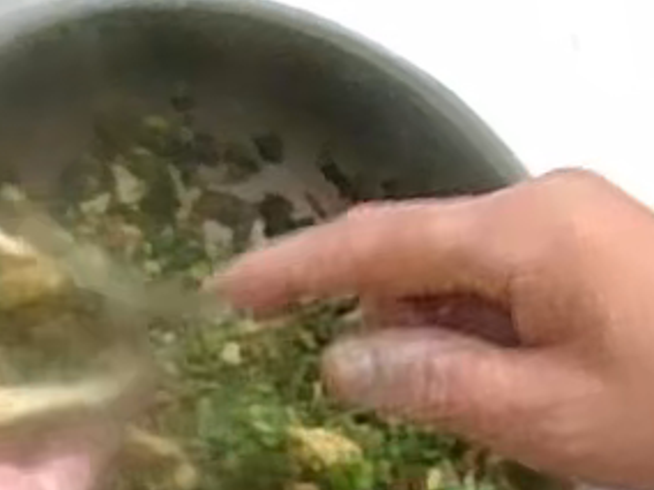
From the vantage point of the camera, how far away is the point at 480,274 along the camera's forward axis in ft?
1.02

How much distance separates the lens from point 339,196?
508 mm

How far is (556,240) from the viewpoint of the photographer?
1.001ft

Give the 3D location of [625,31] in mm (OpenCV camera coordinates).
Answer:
(116, -84, 566)

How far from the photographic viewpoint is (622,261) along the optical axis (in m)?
0.30

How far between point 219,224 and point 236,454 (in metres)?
0.13

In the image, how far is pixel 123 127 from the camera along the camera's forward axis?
0.50 metres

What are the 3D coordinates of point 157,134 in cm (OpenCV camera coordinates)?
(-6.1, -4.0, 50.0)

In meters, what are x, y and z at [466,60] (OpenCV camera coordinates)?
(0.054, -0.073, 0.562)

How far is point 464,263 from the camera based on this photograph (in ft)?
1.03

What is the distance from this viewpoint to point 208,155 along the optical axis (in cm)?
50.5

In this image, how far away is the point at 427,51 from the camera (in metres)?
0.56

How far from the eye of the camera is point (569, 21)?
1.855 feet
